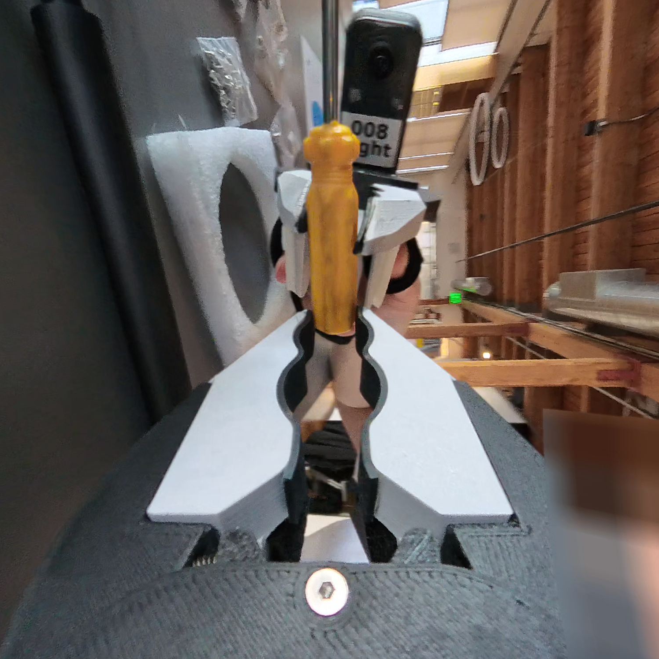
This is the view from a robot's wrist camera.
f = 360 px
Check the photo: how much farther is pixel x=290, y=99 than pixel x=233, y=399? 23.3 centimetres
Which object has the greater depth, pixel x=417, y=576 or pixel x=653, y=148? pixel x=653, y=148
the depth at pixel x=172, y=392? 12.7 centimetres
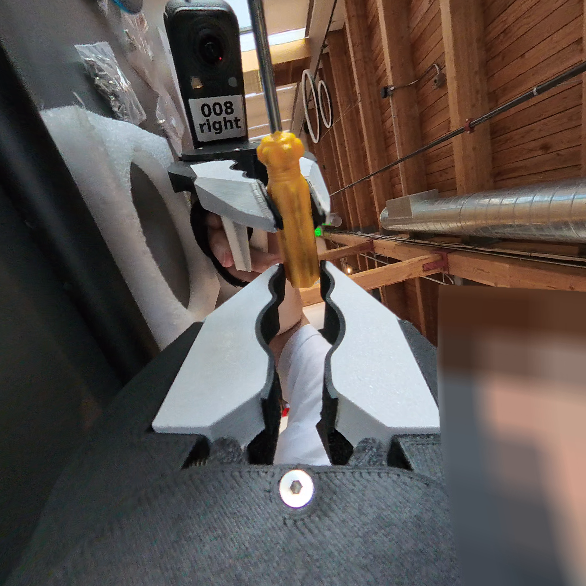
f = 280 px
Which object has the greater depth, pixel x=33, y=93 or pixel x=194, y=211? pixel x=194, y=211
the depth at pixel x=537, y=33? 197.8 centimetres
